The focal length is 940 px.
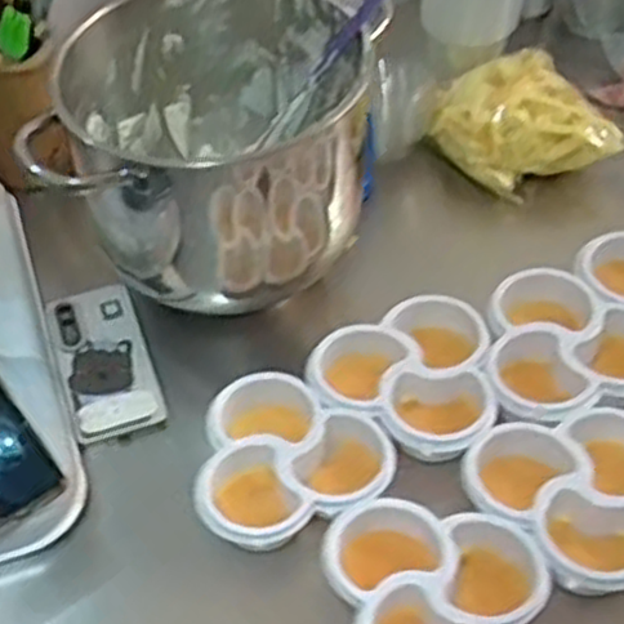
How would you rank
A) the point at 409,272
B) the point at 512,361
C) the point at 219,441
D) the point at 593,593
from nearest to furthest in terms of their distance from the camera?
the point at 593,593 < the point at 219,441 < the point at 512,361 < the point at 409,272

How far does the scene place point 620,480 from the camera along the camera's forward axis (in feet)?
2.325

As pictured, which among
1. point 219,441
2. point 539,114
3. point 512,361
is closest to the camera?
point 219,441

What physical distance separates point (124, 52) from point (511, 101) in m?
0.349

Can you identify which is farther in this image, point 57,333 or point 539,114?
point 539,114

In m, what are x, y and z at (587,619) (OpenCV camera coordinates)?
(0.185, 0.207, 0.629)

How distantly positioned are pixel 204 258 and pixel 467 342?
21.8cm

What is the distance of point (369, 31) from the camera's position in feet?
2.336

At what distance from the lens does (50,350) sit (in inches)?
30.71

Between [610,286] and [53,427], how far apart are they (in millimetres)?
457

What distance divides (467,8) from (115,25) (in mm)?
382

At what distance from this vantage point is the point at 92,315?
80.7cm

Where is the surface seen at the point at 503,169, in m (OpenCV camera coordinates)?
(0.171, -0.125, 0.897)

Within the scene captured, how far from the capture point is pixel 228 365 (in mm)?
879

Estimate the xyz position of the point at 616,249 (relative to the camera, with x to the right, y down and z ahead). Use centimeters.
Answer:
(24.1, -4.6, 79.2)

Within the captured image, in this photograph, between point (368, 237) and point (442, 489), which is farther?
point (368, 237)

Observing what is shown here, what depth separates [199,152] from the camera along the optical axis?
0.874m

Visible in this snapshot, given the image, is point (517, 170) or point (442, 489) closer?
point (442, 489)

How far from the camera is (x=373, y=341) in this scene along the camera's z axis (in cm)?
75.0

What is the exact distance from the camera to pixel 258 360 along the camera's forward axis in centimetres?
87.7

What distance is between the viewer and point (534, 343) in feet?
2.506

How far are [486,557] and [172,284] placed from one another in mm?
321

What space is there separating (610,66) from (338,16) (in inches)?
15.38
